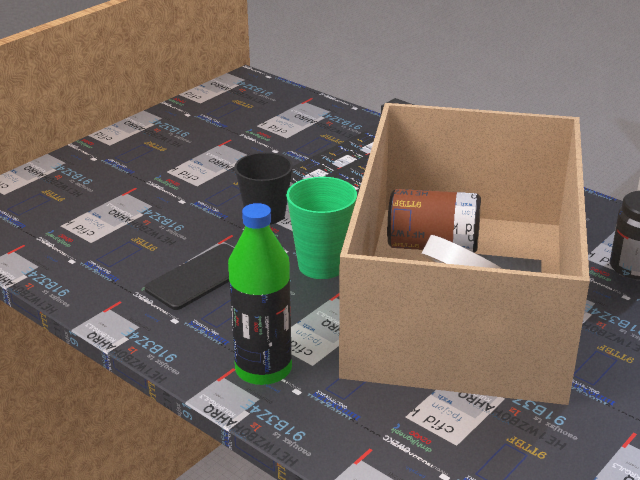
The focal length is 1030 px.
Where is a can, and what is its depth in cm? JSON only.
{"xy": [433, 218], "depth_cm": 124.6}
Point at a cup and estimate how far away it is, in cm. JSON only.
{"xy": [265, 188], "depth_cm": 142.6}
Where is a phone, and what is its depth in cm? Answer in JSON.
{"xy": [192, 278], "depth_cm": 134.8}
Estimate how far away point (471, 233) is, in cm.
124.1
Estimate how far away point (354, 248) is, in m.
1.166
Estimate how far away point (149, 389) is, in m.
1.203
